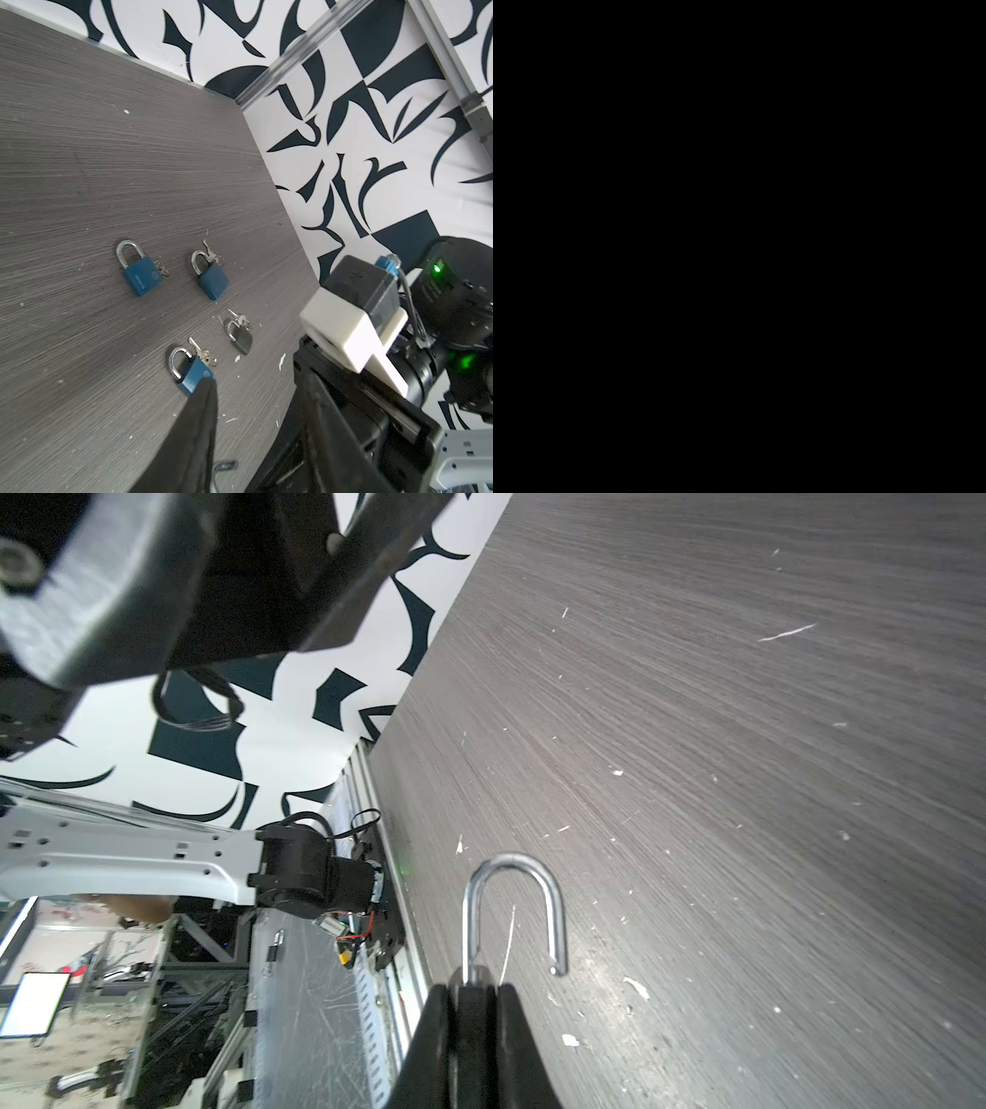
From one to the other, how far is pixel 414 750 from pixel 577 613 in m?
0.269

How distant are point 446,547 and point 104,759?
63.0 centimetres

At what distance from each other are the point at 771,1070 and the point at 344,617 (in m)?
0.247

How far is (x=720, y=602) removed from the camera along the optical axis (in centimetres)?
23.1

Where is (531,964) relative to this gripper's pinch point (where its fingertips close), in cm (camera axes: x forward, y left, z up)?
(17.4, -4.8, -6.6)

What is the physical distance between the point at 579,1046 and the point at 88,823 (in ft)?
1.412

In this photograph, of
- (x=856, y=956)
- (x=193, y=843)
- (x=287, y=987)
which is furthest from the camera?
(x=287, y=987)

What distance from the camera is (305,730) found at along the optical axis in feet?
2.089

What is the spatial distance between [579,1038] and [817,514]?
1.092 ft

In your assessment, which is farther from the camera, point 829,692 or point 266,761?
point 266,761

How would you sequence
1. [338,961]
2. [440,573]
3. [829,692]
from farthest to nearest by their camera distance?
[440,573] > [338,961] > [829,692]

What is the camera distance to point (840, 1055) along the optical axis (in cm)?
14.6

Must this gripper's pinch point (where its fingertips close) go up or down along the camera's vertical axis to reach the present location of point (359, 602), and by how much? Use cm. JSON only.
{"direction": "up", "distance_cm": 9.7}

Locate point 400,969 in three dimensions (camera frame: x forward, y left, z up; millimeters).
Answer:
(387, 79, -174)

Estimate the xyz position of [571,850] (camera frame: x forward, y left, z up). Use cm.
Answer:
(26.9, -7.8, -3.4)

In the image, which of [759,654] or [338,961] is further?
[338,961]

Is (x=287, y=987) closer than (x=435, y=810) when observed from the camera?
No

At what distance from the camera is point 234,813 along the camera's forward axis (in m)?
0.680

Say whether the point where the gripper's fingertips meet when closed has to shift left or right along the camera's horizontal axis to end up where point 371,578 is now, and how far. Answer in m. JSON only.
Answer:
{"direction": "left", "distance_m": 0.021}

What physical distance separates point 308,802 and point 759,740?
28.88 inches

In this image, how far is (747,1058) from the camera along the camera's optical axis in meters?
0.166

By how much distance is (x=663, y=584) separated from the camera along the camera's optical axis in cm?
26.7

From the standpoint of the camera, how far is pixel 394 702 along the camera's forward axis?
663mm

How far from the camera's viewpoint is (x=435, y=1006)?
3.19 inches

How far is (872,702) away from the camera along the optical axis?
16.6 centimetres

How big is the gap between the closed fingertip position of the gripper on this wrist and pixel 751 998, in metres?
0.165

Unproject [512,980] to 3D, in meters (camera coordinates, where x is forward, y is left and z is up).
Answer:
(0.278, -0.033, -0.133)
